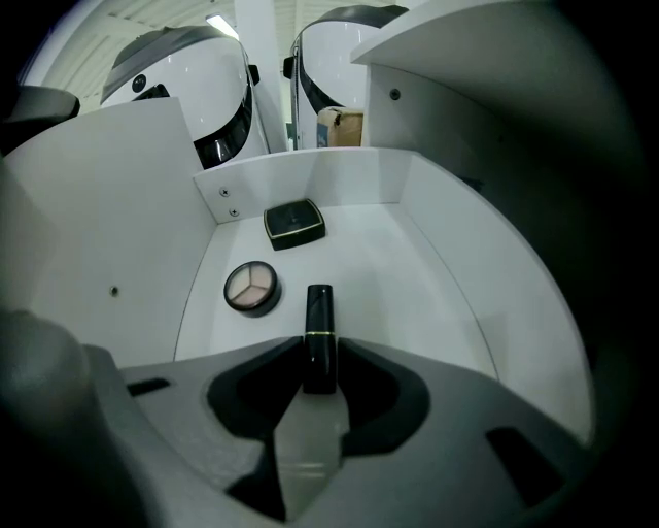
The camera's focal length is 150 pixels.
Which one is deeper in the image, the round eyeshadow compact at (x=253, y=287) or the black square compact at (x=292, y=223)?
The black square compact.
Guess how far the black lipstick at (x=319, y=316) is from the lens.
12.1 cm.
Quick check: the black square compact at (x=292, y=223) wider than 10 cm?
No.
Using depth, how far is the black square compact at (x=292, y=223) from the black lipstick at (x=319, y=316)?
10.3 cm.
